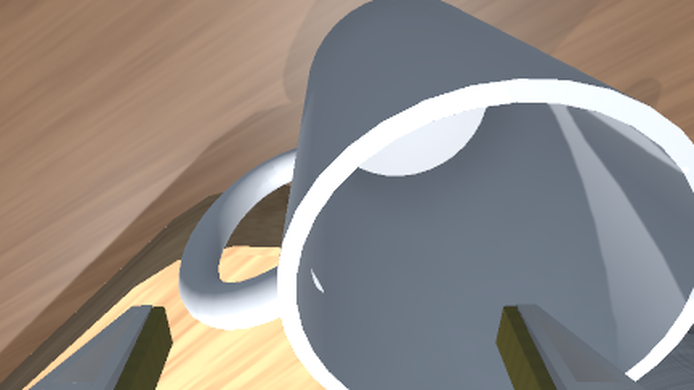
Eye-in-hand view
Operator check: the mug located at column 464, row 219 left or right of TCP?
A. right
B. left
A

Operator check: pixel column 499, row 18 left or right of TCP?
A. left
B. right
B

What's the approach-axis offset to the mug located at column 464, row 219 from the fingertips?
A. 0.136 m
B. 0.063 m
B

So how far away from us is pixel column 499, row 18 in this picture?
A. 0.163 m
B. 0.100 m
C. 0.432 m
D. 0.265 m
A

